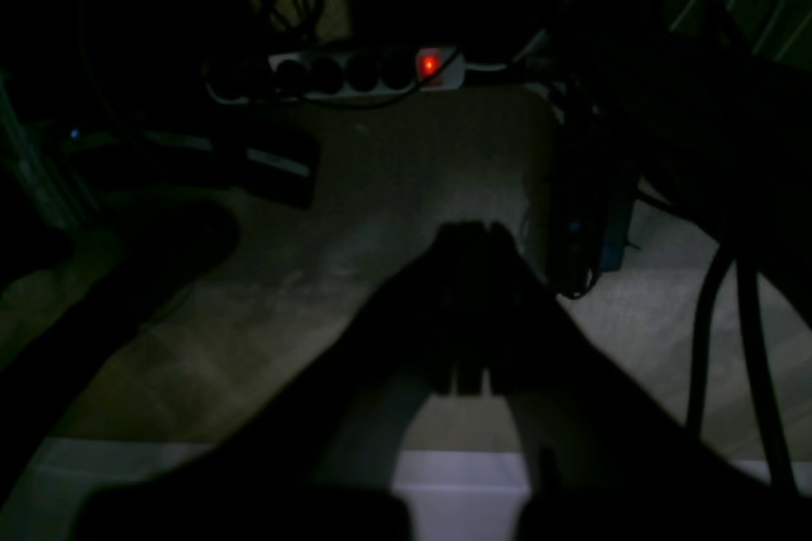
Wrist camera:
How long is the power strip, as best you can tell?

At full length, the power strip measures close to 20.8cm.

What's the camera depth reading for the power strip?

The camera depth at the power strip is 41.6cm.

